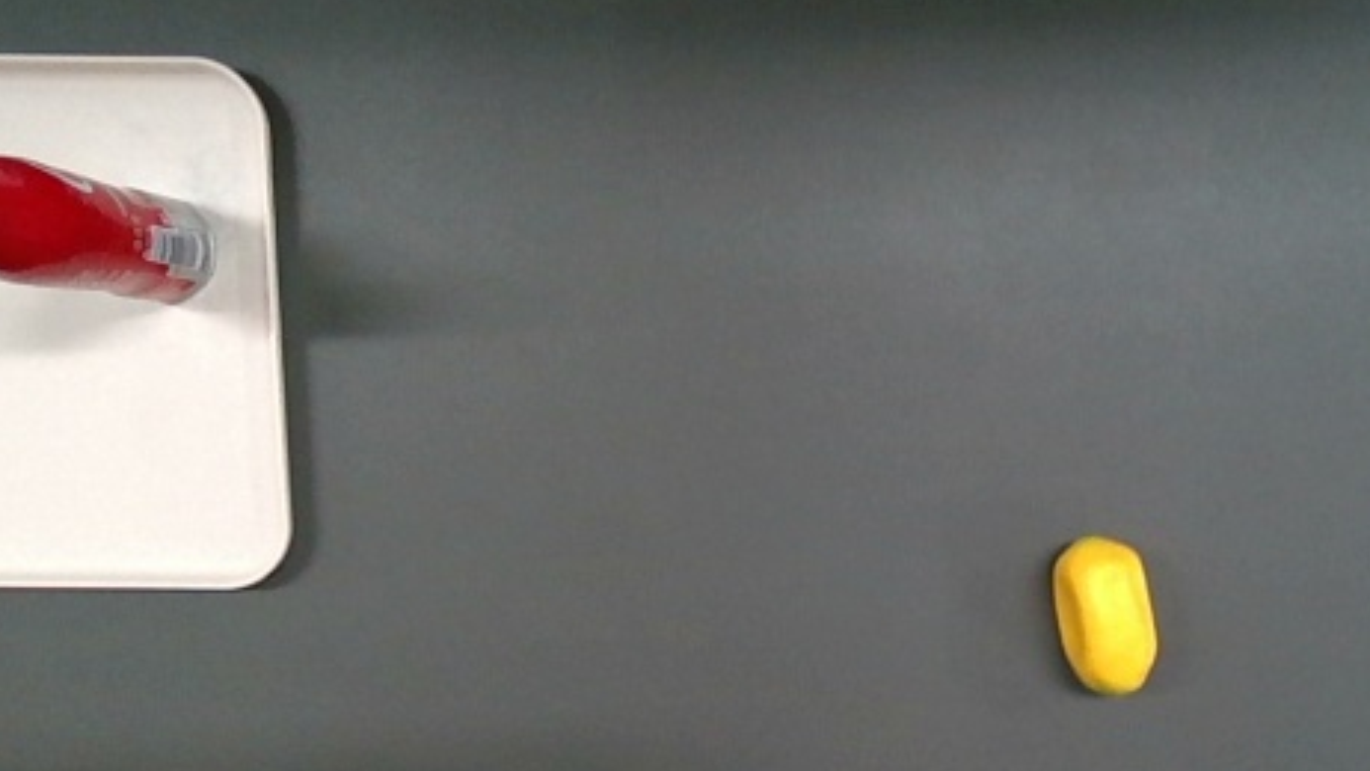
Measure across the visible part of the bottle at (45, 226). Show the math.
Physical size ≈ 4.6 cm
Edge pixels: (31, 283), (59, 173)
Size in pixels = √((59 - 31)² + (283 - 173)²) = 114 px
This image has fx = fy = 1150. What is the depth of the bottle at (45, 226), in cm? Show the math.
Distance = focal length · physical size / size in pixels = 1150 · 4.6 / 114 = 46.4 cm
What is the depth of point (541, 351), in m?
0.585
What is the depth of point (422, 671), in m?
0.606
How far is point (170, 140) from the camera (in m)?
0.566
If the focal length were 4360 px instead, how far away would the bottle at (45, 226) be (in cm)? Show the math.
Distance = focal length · physical size / size in pixels = 4360 · 4.6 / 114 = 175.9 cm
